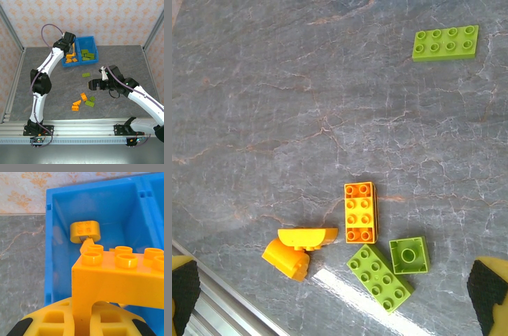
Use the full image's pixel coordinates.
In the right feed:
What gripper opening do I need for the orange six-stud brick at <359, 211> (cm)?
Around 3.4 cm across.
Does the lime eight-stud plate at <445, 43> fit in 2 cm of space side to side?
No
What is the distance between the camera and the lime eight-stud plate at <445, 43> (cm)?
That's 29.1 cm.
